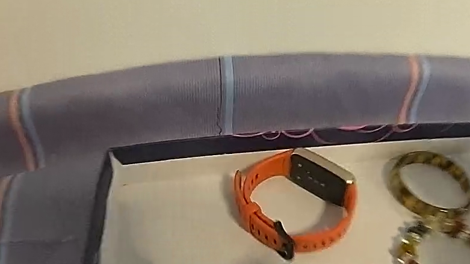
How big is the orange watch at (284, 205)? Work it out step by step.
True size ≈ 6.8 cm
Edges: (241, 220), (355, 183)
Size in the image = √((355 - 241)² + (220 - 183)²) = 120 px
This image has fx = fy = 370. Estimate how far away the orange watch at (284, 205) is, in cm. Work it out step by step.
Distance = focal length · true size / size in the image = 370 · 6.8 / 120 = 21.0 cm
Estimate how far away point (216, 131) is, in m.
0.286
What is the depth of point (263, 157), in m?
0.231
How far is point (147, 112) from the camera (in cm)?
26.1
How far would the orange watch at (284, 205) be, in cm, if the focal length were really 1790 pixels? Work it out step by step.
Distance = focal length · true size / size in the image = 1790 · 6.8 / 120 = 101.4 cm
